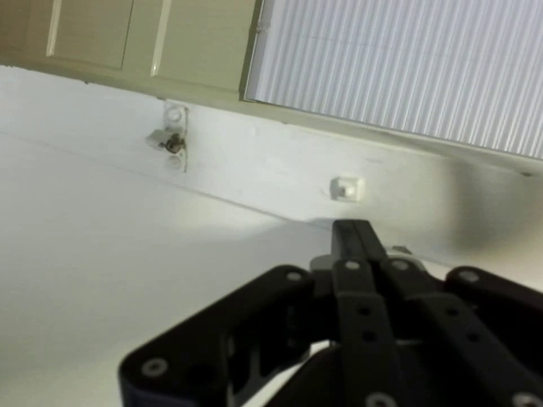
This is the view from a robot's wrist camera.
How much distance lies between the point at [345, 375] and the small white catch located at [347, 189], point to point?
They're about 9.9 cm apart.
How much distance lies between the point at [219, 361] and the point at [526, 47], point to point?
They're about 31.5 cm apart.
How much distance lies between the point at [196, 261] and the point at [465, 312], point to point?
They're about 13.6 cm apart.
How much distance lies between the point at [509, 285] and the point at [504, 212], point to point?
They're about 4.3 cm apart.
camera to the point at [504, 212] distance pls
Its depth is about 14.9 cm.
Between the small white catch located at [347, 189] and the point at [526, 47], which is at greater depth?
I think the point at [526, 47].
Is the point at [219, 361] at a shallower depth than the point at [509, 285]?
yes
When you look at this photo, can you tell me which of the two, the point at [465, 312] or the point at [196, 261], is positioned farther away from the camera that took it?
The farther one is the point at [196, 261].
